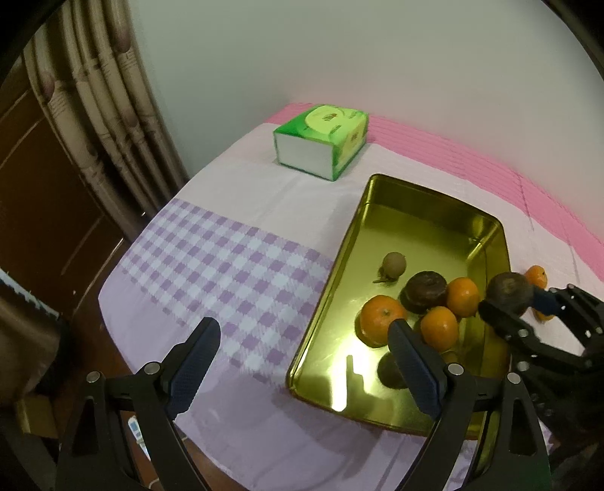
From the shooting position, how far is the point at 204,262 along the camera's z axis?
24.4 cm

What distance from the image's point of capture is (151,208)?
2.922 feet

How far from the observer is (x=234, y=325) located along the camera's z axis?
20.2 centimetres

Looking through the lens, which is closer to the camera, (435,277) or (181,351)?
(181,351)

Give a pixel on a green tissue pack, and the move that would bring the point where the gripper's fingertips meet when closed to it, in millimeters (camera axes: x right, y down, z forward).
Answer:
[321,141], offset (23, -177, 135)

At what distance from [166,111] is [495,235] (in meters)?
1.082

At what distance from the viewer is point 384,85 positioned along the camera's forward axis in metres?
0.364

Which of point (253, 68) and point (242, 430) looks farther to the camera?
point (253, 68)

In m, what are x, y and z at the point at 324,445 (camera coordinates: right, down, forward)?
(0.017, 0.153, 0.141)

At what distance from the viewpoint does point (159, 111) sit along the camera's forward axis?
2.311ft

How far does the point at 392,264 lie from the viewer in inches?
8.24

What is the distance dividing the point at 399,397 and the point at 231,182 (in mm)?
334

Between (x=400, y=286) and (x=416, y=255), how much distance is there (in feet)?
0.147

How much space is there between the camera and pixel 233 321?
20.4 cm

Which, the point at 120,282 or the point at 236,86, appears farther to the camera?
the point at 236,86

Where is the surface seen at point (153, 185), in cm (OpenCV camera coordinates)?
(-68.2, -32.3, 86.9)

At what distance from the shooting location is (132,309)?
0.215 metres

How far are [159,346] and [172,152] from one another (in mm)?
990
